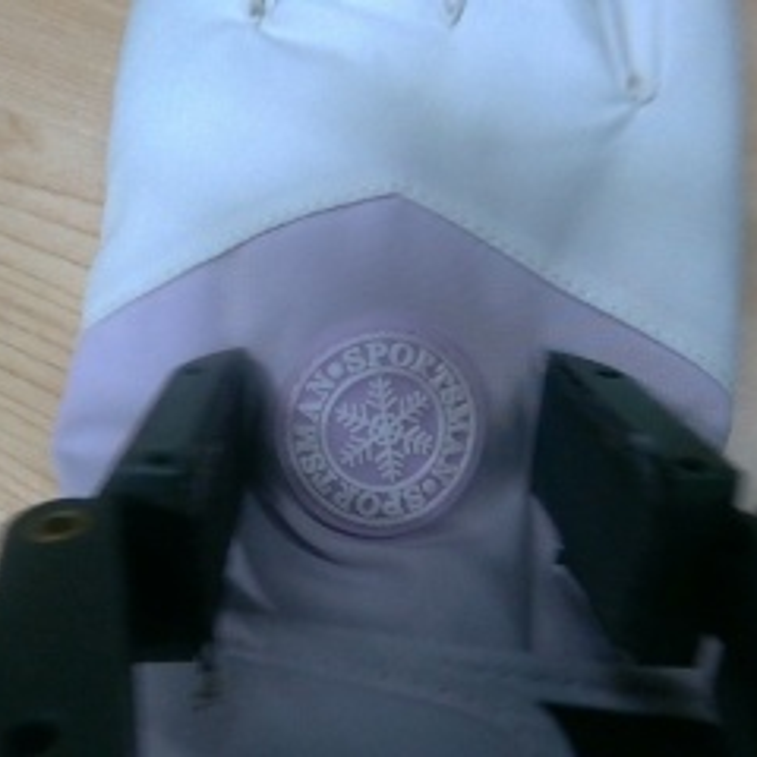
The true width of the round snowflake badge is 26 millimeters.
The round snowflake badge appears at a camera distance of 95 millimeters.
